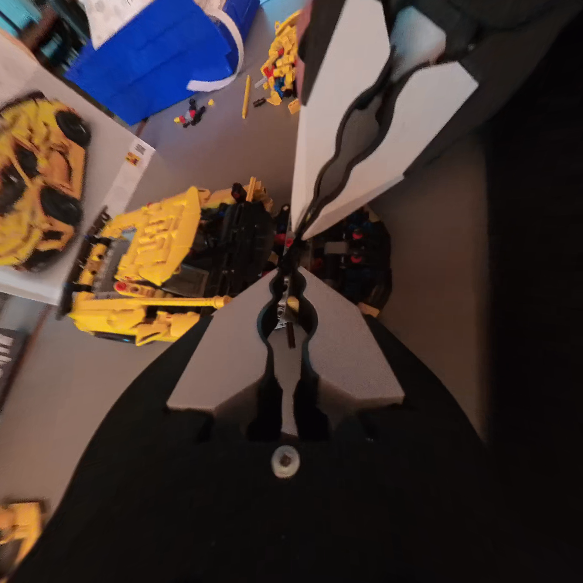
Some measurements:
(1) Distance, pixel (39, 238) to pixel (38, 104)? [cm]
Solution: ~16.5 cm
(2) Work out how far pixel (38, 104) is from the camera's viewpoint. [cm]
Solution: ~29.7 cm
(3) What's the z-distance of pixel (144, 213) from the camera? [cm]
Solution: ~17.6 cm
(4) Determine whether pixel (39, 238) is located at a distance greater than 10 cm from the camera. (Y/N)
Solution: Y
